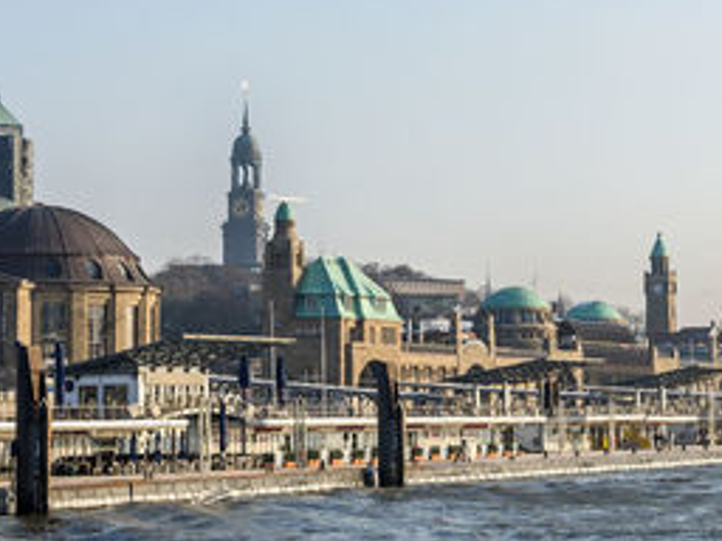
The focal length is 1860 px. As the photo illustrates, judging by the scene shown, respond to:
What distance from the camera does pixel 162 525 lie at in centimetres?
7765

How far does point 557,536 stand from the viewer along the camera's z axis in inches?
3121

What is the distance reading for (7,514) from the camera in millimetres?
78500

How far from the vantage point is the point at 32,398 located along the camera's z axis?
7966 cm

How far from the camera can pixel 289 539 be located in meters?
74.1

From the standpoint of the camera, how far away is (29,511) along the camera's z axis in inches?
3096

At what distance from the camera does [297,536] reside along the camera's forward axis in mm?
75359
